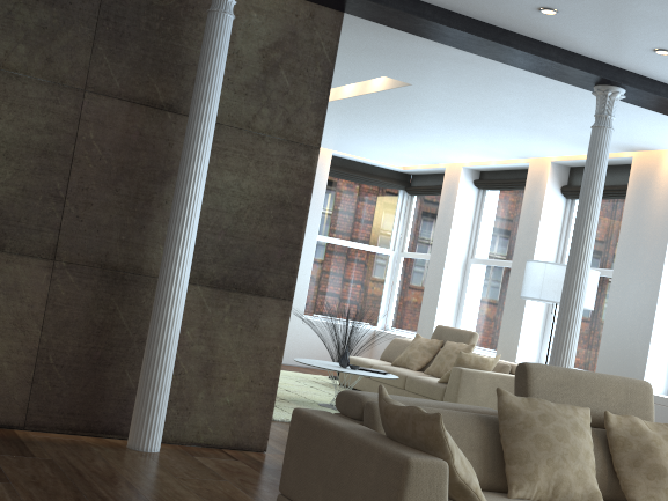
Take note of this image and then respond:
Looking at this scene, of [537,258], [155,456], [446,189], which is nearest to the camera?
[155,456]

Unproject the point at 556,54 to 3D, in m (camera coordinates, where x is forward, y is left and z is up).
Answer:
(6.95, -1.50, 1.32)

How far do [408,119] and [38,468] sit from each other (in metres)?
6.54

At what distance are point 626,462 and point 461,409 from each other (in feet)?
2.63

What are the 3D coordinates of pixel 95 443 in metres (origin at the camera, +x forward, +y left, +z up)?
(5.93, 1.38, -1.12)

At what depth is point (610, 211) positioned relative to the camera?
441 inches

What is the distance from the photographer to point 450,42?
6934mm

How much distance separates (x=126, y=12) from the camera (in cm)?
611

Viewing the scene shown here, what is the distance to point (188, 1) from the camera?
6267 mm

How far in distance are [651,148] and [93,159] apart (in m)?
5.90

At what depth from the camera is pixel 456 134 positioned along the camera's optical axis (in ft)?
36.3

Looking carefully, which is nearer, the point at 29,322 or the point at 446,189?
the point at 29,322

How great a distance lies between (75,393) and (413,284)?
892 cm

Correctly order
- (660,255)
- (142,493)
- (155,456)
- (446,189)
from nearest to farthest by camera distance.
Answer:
(142,493) < (155,456) < (660,255) < (446,189)

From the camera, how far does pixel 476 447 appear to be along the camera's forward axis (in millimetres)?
4324

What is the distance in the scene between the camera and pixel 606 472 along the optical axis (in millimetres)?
4607

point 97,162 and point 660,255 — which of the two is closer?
point 97,162

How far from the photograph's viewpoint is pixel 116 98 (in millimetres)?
6101

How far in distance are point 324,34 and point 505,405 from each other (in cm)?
317

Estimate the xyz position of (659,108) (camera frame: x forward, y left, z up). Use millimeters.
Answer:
(7731, -2448, 1070)

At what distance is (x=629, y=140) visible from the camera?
9.68m

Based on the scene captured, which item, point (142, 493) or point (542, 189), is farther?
point (542, 189)

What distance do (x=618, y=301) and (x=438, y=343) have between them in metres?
2.17
